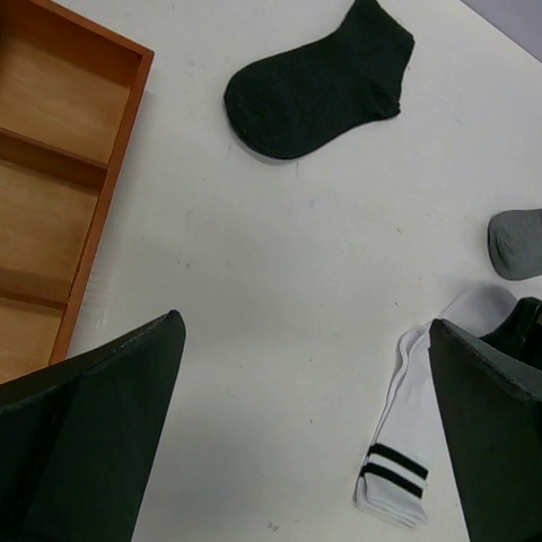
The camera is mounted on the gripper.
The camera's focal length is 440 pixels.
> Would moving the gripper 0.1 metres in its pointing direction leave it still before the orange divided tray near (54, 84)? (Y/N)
Y
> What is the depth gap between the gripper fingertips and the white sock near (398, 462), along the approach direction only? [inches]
Roughly 1.8 inches
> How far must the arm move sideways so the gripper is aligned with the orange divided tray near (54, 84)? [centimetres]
Left: 17.9 centimetres
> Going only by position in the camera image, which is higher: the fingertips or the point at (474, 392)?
The fingertips
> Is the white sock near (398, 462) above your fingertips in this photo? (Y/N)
N
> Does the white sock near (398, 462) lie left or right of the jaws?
Right
